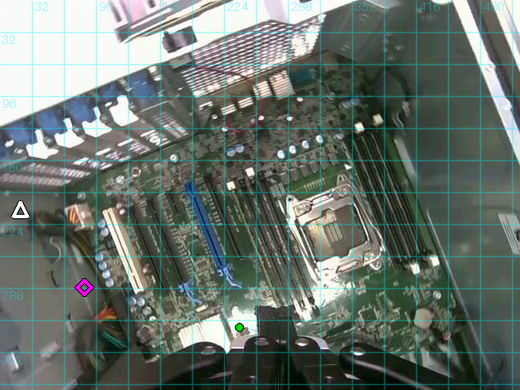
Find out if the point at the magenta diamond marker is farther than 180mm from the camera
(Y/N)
Y

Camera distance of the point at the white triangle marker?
around 256mm

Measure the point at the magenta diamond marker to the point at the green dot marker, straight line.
around 152mm

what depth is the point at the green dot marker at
around 321mm

